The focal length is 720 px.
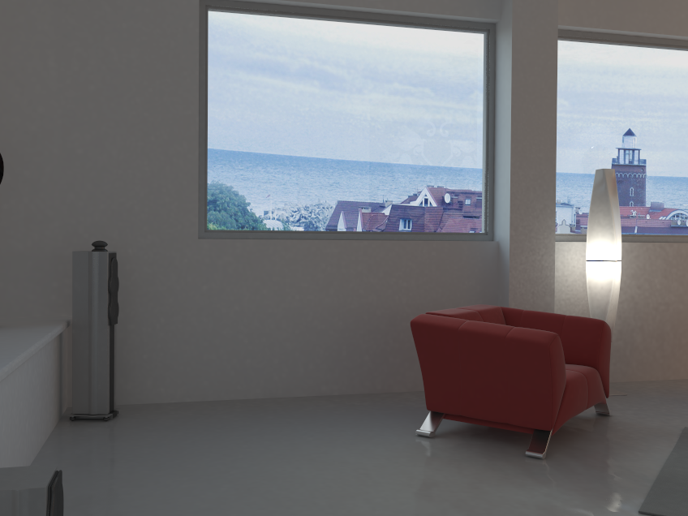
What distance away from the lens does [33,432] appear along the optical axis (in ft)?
12.8

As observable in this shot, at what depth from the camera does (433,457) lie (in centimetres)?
398

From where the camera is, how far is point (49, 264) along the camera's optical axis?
509 centimetres

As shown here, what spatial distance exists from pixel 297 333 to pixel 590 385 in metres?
2.17

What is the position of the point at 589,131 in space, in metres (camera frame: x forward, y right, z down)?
(6.16, 2.12, -1.09)

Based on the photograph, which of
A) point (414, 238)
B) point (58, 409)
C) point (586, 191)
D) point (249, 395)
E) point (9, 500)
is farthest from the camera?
point (586, 191)

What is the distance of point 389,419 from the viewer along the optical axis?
15.9 feet

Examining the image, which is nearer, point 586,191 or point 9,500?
point 9,500

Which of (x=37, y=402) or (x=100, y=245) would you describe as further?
(x=100, y=245)

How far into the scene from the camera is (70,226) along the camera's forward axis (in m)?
5.11

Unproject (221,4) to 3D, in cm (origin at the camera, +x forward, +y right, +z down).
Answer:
(541, -92, -190)

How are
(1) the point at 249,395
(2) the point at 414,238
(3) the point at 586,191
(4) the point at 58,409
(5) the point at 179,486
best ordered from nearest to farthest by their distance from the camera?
(5) the point at 179,486
(4) the point at 58,409
(1) the point at 249,395
(2) the point at 414,238
(3) the point at 586,191

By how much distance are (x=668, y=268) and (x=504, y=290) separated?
1629mm

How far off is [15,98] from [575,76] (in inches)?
174

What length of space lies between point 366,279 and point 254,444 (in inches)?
70.9

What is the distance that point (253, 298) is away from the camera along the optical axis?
5.42m

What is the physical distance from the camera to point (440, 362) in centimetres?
443

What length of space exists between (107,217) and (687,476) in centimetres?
401

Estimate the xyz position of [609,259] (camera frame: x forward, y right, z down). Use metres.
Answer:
(5.57, 2.07, 0.01)

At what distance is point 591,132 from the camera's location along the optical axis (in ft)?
20.2

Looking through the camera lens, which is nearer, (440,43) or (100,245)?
(100,245)

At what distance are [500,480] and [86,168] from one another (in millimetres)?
3494

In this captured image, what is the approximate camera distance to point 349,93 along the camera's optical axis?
5677mm
